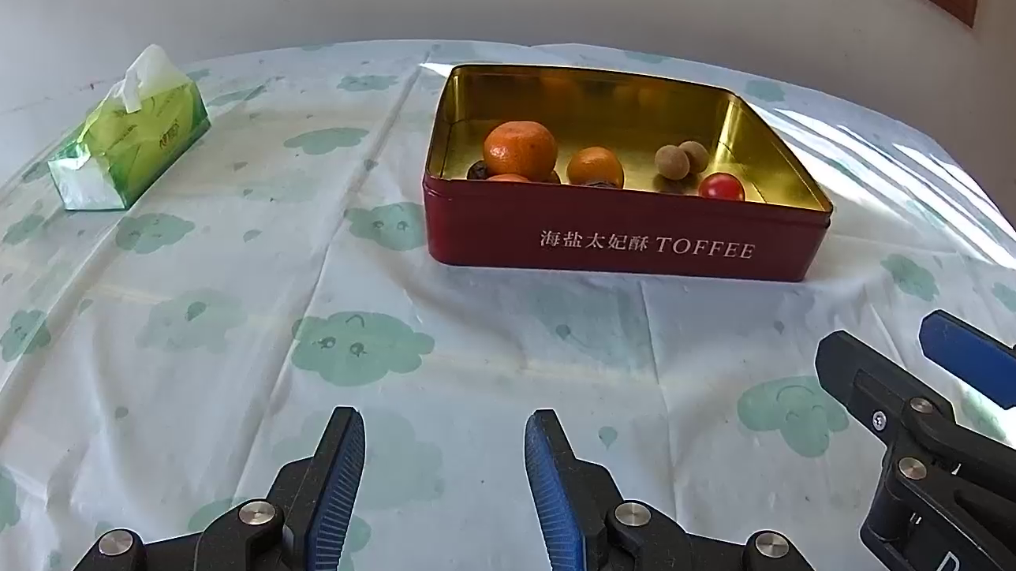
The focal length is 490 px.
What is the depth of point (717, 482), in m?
0.16
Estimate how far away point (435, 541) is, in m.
0.16
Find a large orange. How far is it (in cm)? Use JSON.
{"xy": [520, 146], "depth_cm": 24.9}
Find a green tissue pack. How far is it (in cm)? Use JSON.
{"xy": [152, 114], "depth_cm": 33.9}
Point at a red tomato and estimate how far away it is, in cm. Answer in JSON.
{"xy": [722, 185], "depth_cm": 26.5}
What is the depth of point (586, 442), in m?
0.18
